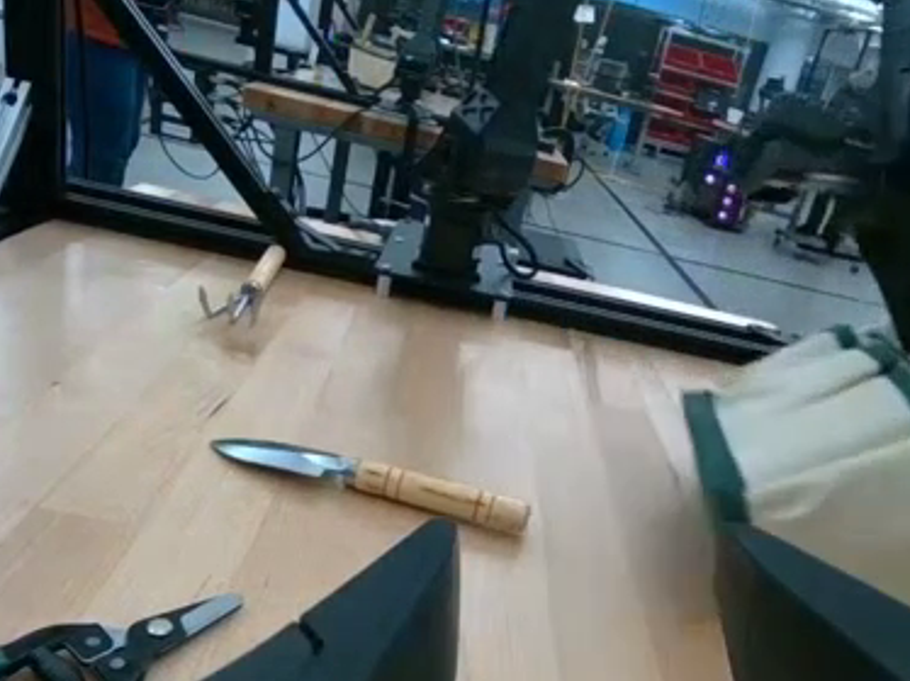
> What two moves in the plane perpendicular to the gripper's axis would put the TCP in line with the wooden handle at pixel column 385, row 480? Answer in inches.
left 3.2 inches / down 4.4 inches
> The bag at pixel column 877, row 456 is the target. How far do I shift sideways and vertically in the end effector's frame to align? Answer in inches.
right 5.6 inches / down 2.9 inches
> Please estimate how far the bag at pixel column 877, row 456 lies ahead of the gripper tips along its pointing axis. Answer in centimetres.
21.9 centimetres
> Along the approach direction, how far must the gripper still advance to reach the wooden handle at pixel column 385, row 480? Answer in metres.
0.277 metres
